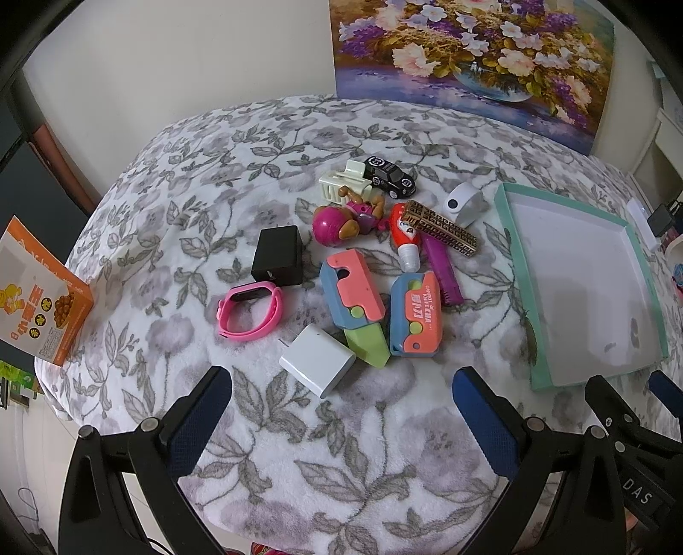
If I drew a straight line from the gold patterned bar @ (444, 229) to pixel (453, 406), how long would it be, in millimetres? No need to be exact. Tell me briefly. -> About 159 mm, straight-line.
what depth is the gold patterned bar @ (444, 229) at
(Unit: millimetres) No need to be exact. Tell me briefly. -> About 230 mm from the camera.
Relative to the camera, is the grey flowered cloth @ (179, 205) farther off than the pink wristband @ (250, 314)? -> yes
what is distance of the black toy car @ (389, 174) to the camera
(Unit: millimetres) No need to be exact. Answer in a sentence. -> That's 270 mm.
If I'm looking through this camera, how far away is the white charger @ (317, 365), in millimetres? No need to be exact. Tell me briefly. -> Approximately 184 mm.
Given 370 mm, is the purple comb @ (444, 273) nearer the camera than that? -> yes
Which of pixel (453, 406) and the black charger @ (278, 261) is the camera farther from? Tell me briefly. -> Looks like the black charger @ (278, 261).
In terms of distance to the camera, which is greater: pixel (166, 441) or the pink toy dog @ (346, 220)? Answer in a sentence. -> The pink toy dog @ (346, 220) sits farther back.
